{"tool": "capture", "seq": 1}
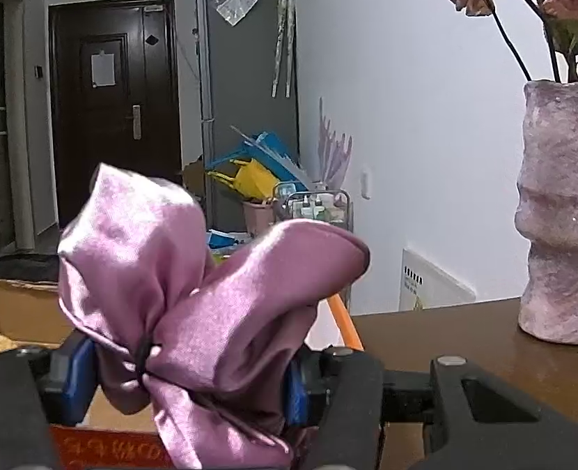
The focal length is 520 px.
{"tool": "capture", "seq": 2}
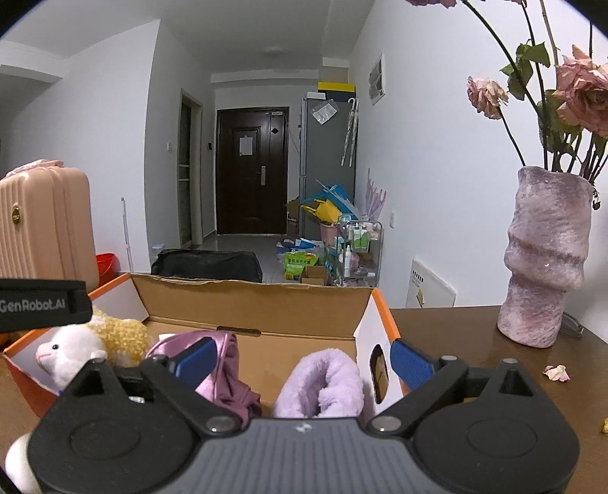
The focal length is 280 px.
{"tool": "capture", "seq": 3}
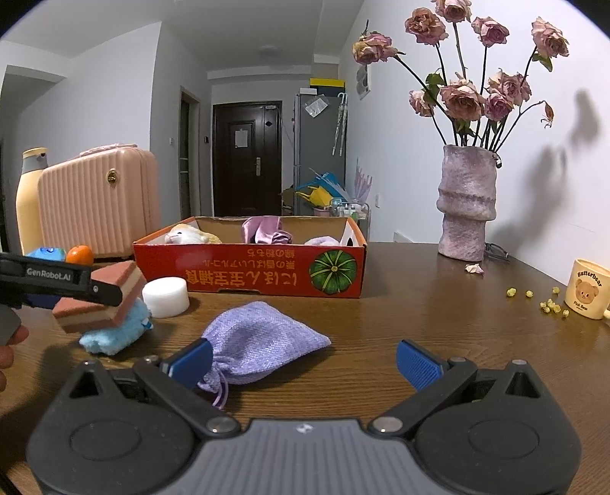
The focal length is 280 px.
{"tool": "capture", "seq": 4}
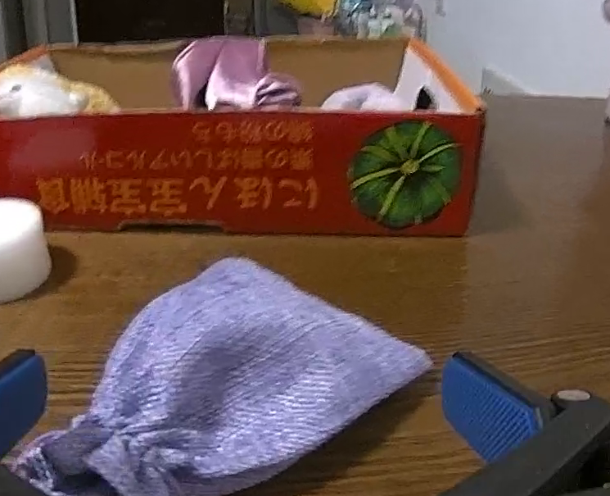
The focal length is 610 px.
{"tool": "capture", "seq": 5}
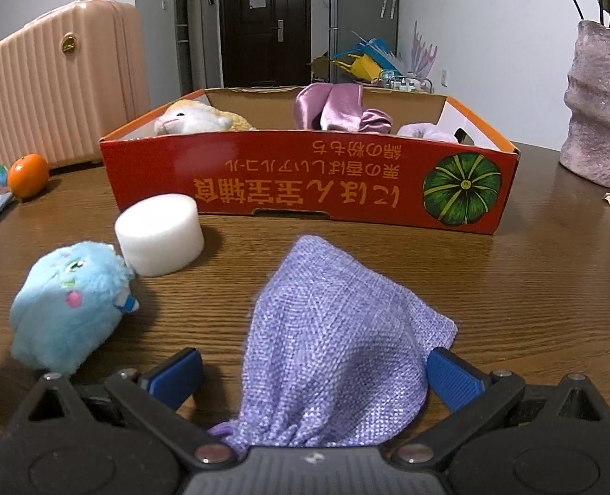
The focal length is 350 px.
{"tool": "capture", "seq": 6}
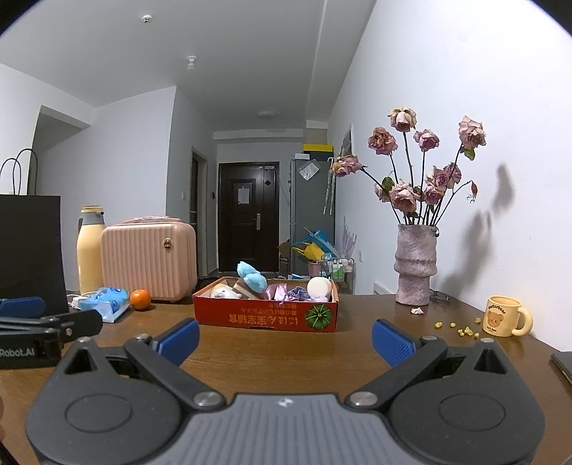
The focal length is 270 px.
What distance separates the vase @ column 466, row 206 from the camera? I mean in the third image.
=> 0.49 m
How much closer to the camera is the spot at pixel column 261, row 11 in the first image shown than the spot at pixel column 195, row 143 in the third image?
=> 0.83 m
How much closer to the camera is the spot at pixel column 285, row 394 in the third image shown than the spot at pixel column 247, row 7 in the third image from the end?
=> 3.89 m
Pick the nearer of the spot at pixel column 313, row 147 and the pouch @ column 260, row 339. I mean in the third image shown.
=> The pouch @ column 260, row 339
